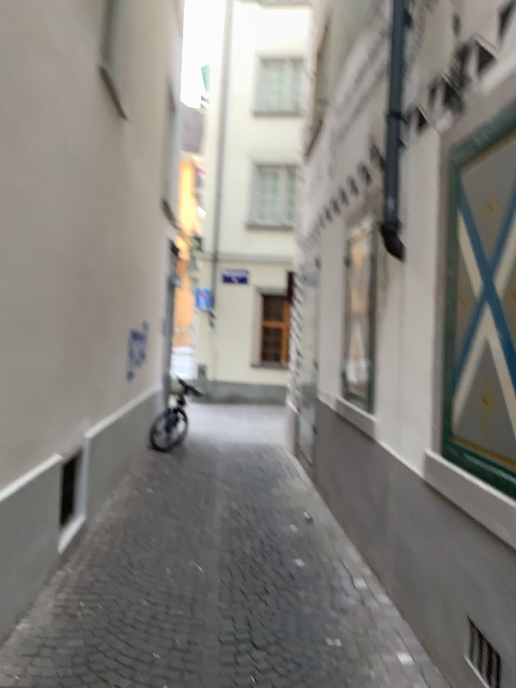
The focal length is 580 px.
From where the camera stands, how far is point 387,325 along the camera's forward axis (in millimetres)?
3871

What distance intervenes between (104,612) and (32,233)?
6.76 feet

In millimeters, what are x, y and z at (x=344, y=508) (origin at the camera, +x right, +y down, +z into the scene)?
(710, 1388, 4855)

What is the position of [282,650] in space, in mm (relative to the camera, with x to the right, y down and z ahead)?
(116, 1553, 2924)

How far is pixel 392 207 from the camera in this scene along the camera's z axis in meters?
3.51

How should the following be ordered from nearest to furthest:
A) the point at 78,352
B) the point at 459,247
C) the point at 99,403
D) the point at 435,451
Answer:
1. the point at 459,247
2. the point at 435,451
3. the point at 78,352
4. the point at 99,403

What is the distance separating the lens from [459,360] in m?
2.64

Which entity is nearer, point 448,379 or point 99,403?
point 448,379

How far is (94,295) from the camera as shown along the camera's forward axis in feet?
14.9

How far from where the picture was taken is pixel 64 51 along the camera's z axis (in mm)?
3424

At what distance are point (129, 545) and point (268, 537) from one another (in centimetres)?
111

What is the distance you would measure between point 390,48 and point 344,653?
3.47 meters

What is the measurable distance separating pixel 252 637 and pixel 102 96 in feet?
13.1

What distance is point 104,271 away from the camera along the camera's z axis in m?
4.88

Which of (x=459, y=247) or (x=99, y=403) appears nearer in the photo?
(x=459, y=247)

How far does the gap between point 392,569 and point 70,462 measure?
224 cm

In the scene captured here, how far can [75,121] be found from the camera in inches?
146

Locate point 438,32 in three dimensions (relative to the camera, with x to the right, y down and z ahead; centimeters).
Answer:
(92, -159, 298)

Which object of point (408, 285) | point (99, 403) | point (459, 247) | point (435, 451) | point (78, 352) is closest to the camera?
point (459, 247)

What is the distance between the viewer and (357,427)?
453 cm

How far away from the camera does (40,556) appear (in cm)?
334

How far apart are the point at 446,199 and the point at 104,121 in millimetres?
3093
